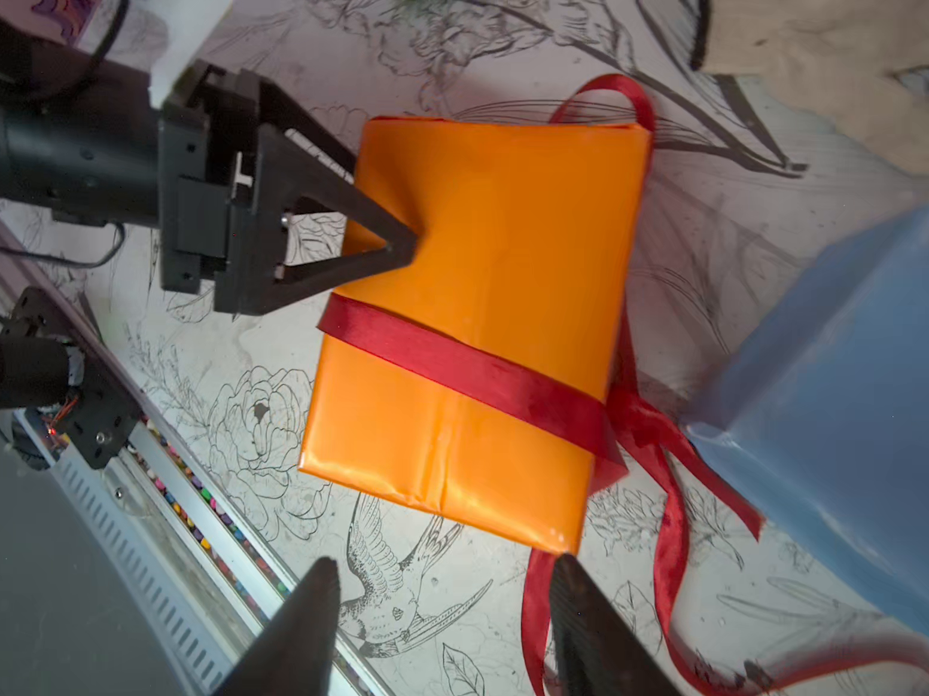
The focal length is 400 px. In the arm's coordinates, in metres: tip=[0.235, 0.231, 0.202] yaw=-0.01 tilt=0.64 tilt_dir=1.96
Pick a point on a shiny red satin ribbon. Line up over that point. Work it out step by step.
Shiny red satin ribbon: at (463, 366)
Spot straight below the gripper: (498, 500)
Error right in the image ≈ -0.015 m
Error up in the image ≈ 0.054 m
Image right, in the arm's axes = (cos(yaw), sin(yaw)) = (cos(-0.01), sin(-0.01)) = (1.000, -0.010)
Image up, in the arm's axes = (-sin(yaw), cos(yaw)) = (0.010, 1.000)
Move = error right × image right + error up × image up = -0.015 × (1.000, -0.010) + 0.054 × (0.010, 1.000) = (-0.014, 0.054) m
Goal = tip + move = (0.235, 0.231) + (-0.014, 0.054) = (0.221, 0.285) m
Distance to move = √((-0.014)² + 0.054²) = 0.056 m
Lined up before moving (within 0.02 m)? 0.056 ≥ 0.02, so no
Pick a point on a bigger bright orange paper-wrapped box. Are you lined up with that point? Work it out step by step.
Bigger bright orange paper-wrapped box: at (475, 298)
Spot straight below the gripper: (498, 500)
Error right in the image ≈ -0.009 m
Error up in the image ≈ 0.083 m
Image right, in the arm's axes = (cos(yaw), sin(yaw)) = (cos(-0.01), sin(-0.01)) = (1.000, -0.010)
Image up, in the arm's axes = (-sin(yaw), cos(yaw)) = (0.010, 1.000)
Move = error right × image right + error up × image up = -0.009 × (1.000, -0.010) + 0.083 × (0.010, 1.000) = (-0.008, 0.083) m
Goal = tip + move = (0.235, 0.231) + (-0.008, 0.083) = (0.227, 0.314) m
Distance to move = √((-0.008)² + 0.083²) = 0.083 m
Lined up (within 0.02 m)? 0.083 ≥ 0.02, so no
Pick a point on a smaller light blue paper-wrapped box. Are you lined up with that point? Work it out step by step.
Smaller light blue paper-wrapped box: at (886, 435)
Spot straight below the gripper: (498, 500)
Error right in the image ≈ 0.156 m
Error up in the image ≈ 0.029 m
Image right, in the arm's axes = (cos(yaw), sin(yaw)) = (cos(-0.01), sin(-0.01)) = (1.000, -0.010)
Image up, in the arm's axes = (-sin(yaw), cos(yaw)) = (0.010, 1.000)
Move = error right × image right + error up × image up = 0.156 × (1.000, -0.010) + 0.029 × (0.010, 1.000) = (0.156, 0.027) m
Goal = tip + move = (0.235, 0.231) + (0.156, 0.027) = (0.391, 0.258) m
Distance to move = √(0.156² + 0.027²) = 0.158 m
Lined up (within 0.02 m)? 0.158 ≥ 0.02, so no
